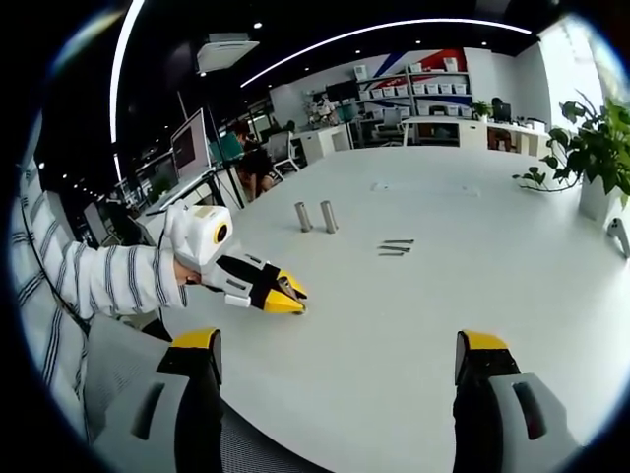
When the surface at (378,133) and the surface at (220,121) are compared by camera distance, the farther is the surface at (378,133).
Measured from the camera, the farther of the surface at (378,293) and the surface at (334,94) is the surface at (334,94).
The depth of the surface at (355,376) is 0.18 m.
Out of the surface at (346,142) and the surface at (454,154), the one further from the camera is the surface at (346,142).
